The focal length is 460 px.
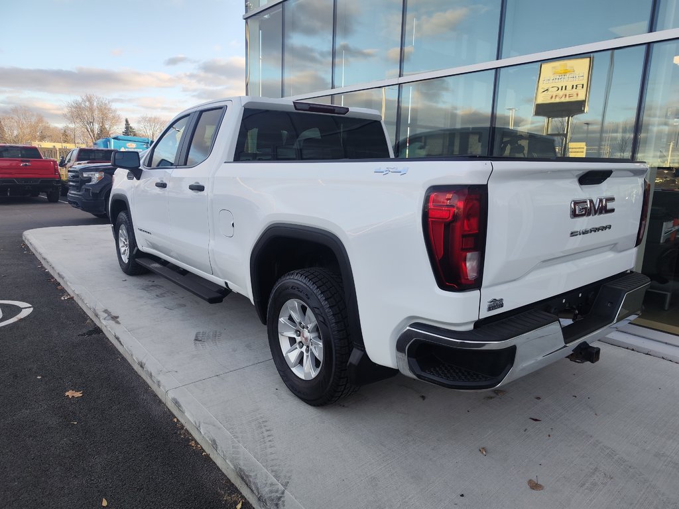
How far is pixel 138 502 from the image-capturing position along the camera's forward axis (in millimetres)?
2252

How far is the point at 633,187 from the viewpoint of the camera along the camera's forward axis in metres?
2.80

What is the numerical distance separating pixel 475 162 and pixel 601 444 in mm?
1884

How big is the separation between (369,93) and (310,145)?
5410mm

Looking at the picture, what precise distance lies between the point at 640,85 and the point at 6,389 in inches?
260

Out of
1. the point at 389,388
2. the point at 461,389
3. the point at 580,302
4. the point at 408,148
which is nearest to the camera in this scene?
the point at 461,389

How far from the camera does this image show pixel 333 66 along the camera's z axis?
381 inches

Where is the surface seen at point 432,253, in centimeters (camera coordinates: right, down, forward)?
(41, 0, 202)

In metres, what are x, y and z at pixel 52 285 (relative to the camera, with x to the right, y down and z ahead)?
(-3.66, 0.40, 5.88)

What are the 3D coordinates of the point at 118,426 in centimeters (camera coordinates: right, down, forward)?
(-136, 106, 284)

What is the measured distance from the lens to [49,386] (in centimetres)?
332

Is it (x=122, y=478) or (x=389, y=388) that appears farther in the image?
(x=389, y=388)

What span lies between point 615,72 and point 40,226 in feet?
39.8

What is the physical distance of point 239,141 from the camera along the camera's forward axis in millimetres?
3709

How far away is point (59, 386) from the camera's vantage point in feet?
10.9

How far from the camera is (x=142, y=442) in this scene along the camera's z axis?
2.69m

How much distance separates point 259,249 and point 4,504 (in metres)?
1.85

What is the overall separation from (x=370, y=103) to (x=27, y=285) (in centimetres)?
644

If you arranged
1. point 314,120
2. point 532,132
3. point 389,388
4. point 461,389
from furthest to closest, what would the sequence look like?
1. point 532,132
2. point 314,120
3. point 389,388
4. point 461,389

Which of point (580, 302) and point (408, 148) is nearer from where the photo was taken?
point (580, 302)

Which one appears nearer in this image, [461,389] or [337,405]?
[461,389]

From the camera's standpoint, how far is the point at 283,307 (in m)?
3.03

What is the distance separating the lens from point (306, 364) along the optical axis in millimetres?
2932
